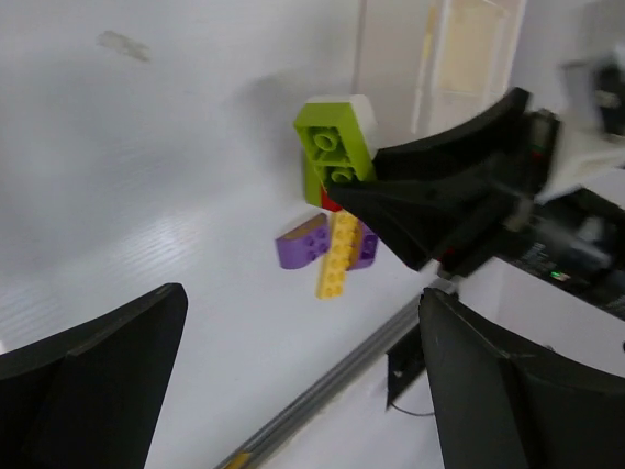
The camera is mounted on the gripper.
Operator: Need depth of point (30, 403) from the camera. Use a full sentence.
Robot: In this image, the depth of point (30, 403) is roughly 7.1 cm.
Operator: How far off is point (490, 409) from point (408, 20)? Use a full sentence.
Robot: Point (490, 409) lies at a distance from point (408, 20) of about 35.2 cm.
Operator: Has point (29, 34) got more than 52 cm of space between it and the camera? Yes or no?
Robot: No.
Operator: How far into the scene is point (408, 20), counting from the camera? Tell me briefly.
Robot: Point (408, 20) is at a depth of 36.2 cm.
Operator: Now determine: point (532, 174) or point (310, 172), which is farther from the camera? Use a full sentence.
Robot: In this photo, of point (532, 174) and point (310, 172), the more distant one is point (310, 172).
Operator: Estimate depth: point (566, 185). Tell me briefly.
Robot: The camera sees point (566, 185) at a depth of 20.4 cm.
Operator: Tell me the distance between the camera and point (490, 409). Use a full sentence.
Robot: Seen from the camera, point (490, 409) lies at a depth of 8.5 cm.
